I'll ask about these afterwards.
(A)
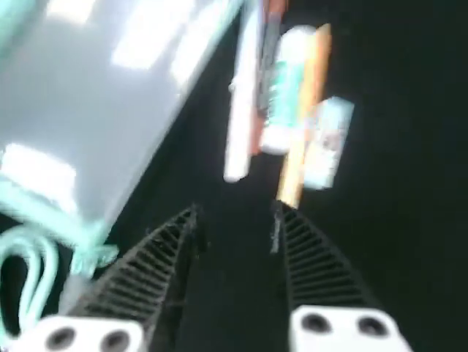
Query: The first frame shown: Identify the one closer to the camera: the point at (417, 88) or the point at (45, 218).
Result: The point at (45, 218).
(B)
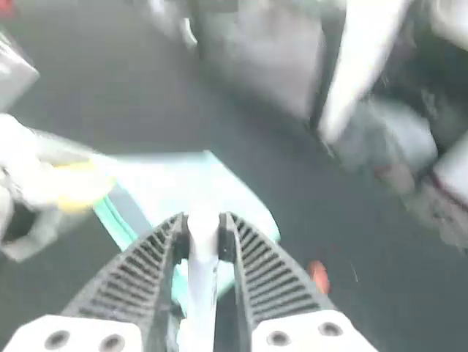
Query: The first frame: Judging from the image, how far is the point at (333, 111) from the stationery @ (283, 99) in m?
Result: About 0.039 m.
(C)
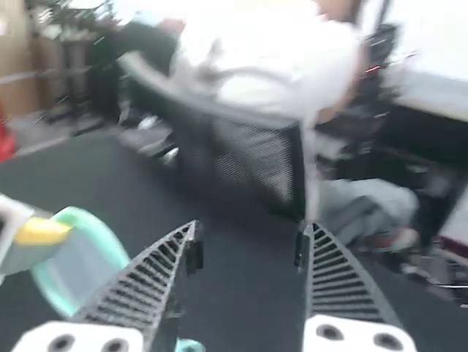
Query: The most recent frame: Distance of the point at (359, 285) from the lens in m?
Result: About 0.094 m.
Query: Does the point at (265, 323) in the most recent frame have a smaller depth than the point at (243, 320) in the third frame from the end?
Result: No.
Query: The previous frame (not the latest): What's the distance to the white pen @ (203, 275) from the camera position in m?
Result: About 0.132 m.
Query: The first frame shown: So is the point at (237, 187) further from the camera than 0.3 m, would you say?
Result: No.
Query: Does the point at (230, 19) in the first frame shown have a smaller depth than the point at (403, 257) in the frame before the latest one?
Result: Yes.
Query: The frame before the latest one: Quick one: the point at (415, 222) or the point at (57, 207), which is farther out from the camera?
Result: The point at (415, 222).
